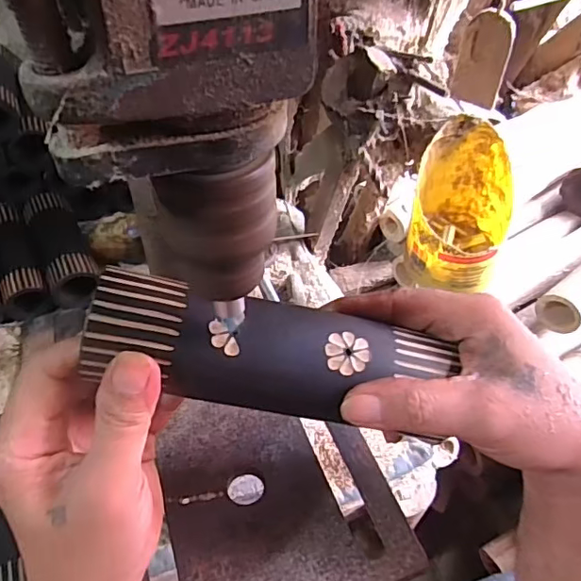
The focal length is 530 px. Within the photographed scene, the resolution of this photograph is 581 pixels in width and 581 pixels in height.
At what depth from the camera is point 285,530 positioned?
0.303 metres

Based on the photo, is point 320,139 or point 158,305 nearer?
point 158,305

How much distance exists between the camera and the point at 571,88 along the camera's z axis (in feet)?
3.405

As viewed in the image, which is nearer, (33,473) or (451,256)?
(33,473)

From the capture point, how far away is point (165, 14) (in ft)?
0.381

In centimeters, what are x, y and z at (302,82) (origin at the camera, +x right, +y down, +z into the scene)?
(0.3, -5.4, 13.9)

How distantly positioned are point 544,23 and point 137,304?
1.185 m

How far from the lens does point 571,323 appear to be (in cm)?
54.0

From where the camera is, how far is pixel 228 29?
0.405 ft

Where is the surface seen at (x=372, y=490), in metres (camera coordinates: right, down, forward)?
(0.049, 0.120, 0.319)

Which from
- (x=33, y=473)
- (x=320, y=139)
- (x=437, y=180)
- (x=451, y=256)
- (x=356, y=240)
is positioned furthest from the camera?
(x=356, y=240)

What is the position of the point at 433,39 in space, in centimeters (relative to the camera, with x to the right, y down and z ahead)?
(18.1, -31.8, 67.3)

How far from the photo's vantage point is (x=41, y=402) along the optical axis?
22.7 cm

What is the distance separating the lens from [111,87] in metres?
0.122

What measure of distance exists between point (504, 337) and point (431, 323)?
3.4 centimetres

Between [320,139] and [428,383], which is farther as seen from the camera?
[320,139]

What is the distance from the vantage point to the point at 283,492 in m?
0.319

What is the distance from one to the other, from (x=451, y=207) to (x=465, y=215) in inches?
0.74

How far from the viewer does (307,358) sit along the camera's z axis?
0.242 metres

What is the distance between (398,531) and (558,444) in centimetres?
11.2

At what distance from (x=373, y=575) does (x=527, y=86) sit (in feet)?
3.701

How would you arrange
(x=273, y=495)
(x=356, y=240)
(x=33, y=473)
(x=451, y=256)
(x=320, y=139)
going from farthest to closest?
(x=356, y=240), (x=320, y=139), (x=451, y=256), (x=273, y=495), (x=33, y=473)

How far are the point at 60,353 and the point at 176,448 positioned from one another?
0.135 m
